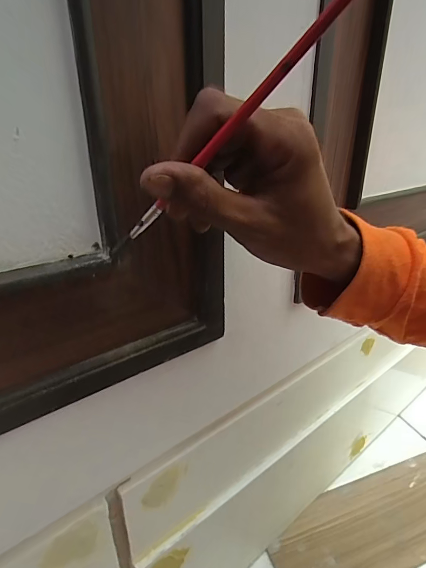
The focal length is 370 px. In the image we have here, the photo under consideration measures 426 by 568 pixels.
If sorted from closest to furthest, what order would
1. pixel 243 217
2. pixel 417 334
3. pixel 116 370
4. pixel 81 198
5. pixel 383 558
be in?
pixel 243 217
pixel 81 198
pixel 116 370
pixel 417 334
pixel 383 558

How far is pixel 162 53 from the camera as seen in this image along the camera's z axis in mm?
239

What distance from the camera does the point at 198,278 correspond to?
0.310m

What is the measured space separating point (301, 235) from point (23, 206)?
153mm

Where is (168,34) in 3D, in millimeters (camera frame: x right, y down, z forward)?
(-26, -153, 238)

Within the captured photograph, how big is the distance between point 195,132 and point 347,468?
0.675m

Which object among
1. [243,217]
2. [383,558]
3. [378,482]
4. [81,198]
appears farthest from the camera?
[378,482]

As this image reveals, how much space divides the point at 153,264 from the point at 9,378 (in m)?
0.119

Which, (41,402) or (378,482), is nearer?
(41,402)

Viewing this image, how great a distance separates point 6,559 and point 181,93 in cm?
35.2

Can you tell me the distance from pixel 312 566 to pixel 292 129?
594mm

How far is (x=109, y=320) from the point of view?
0.889ft

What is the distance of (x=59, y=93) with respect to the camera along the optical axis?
0.208 meters

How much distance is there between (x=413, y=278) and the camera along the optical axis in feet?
0.854

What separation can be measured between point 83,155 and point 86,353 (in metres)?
0.133

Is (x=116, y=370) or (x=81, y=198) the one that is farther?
(x=116, y=370)

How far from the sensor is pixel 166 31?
0.236 m

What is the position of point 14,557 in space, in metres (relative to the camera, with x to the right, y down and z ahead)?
(-0.146, 0.203, 0.276)

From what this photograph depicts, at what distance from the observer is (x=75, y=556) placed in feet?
1.024

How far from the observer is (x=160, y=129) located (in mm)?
252

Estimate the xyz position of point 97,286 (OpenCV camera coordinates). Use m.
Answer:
(-0.077, 0.003, 0.257)

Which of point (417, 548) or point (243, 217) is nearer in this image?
point (243, 217)

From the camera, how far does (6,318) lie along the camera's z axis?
228 millimetres
